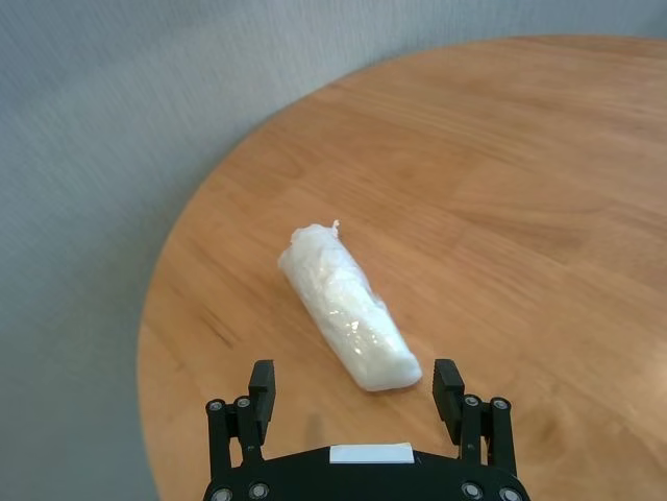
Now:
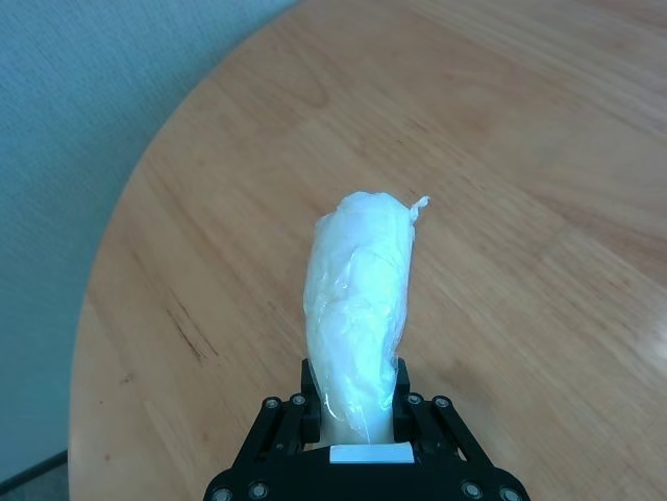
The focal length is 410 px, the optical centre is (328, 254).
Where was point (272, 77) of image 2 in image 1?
[262, 164]
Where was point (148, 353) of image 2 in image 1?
[193, 349]
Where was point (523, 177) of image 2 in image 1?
[439, 201]
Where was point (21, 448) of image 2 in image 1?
out of view
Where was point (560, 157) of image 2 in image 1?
[461, 185]
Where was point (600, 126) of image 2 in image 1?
[485, 164]
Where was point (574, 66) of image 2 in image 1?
[465, 130]
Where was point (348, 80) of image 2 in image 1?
[316, 159]
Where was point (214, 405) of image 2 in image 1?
[244, 373]
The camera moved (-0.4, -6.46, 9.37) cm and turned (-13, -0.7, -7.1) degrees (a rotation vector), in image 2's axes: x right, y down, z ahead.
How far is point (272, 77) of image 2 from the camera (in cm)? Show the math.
Match in image 1: (262, 164)
Lens distortion: small
Without the rotation = (262, 164) rotated by (13, 0.7, 7.1) degrees = (281, 52)
Disparity in y = 52 - 77 = -25 px
Pixels from centre = 52 - 254 = -202 px
Depth = (focal length × move down - pixels from centre × move ahead) / disparity = (410 × (-6.46) - (-202) × 9.37) / (-25) = (-2648.6 - (-1892.74)) / (-25) = -755.86 / (-25) = 30.2 cm
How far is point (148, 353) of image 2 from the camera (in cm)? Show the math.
Match in image 1: (193, 349)
Lens distortion: small
Without the rotation = (193, 349) rotated by (13, 0.7, 7.1) degrees = (197, 238)
Disparity in y = 238 - 353 = -115 px
Pixels from centre = 238 - 254 = -16 px
Depth = (focal length × move down - pixels from centre × move ahead) / disparity = (410 × (-6.46) - (-16) × 9.37) / (-115) = (-2648.6 - (-149.92)) / (-115) = -2498.68 / (-115) = 21.7 cm
